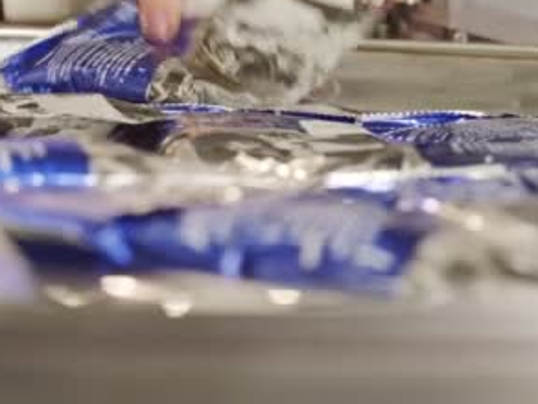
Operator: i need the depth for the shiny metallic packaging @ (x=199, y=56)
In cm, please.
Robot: 111.2cm, roughly.
